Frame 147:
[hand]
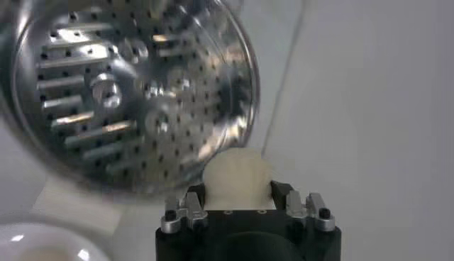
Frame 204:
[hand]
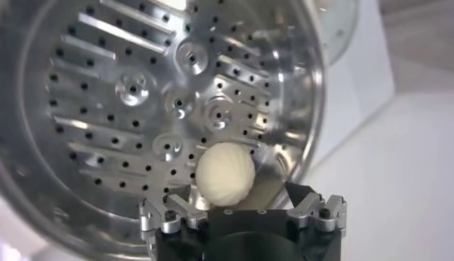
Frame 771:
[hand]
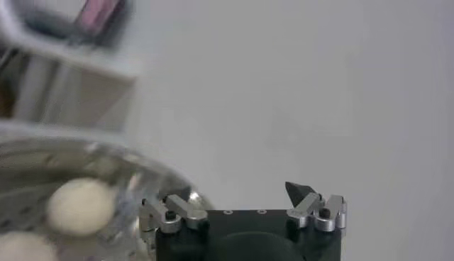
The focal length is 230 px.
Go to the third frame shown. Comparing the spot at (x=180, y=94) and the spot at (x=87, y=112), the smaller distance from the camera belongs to the spot at (x=180, y=94).
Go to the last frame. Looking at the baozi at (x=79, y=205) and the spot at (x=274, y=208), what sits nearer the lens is the baozi at (x=79, y=205).
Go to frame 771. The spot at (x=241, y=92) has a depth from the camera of 60 cm.
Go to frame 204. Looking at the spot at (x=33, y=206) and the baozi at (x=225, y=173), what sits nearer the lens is the spot at (x=33, y=206).
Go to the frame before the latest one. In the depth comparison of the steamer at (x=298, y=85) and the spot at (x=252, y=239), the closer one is the spot at (x=252, y=239).
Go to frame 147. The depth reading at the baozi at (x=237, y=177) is 23 cm.
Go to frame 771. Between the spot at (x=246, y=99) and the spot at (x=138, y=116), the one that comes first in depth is the spot at (x=246, y=99).
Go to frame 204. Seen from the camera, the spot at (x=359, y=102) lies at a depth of 62 cm.
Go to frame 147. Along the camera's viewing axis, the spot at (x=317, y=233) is 15 cm out.
